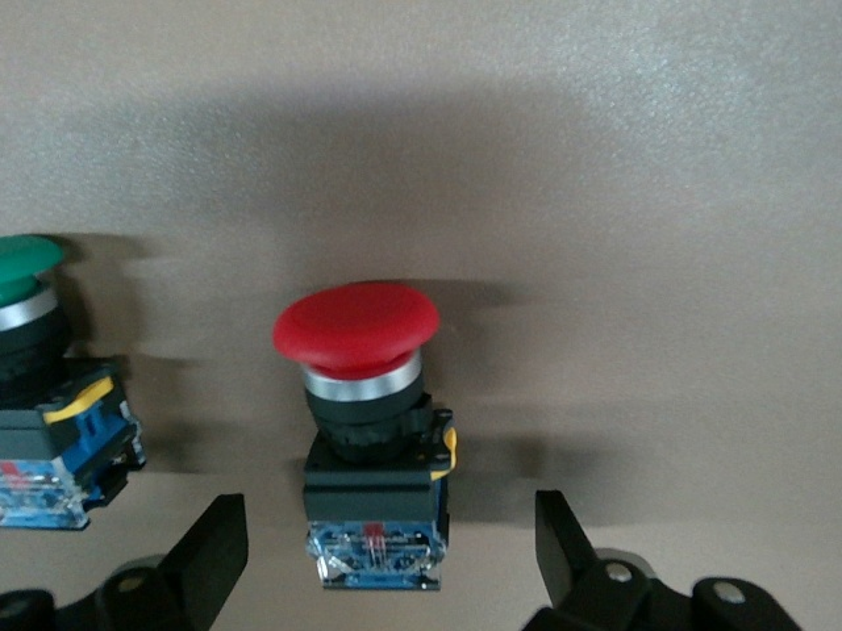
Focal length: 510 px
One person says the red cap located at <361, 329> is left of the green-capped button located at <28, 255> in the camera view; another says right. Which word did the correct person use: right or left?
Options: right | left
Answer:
right
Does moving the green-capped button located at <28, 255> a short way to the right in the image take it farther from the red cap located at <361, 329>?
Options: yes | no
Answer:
no
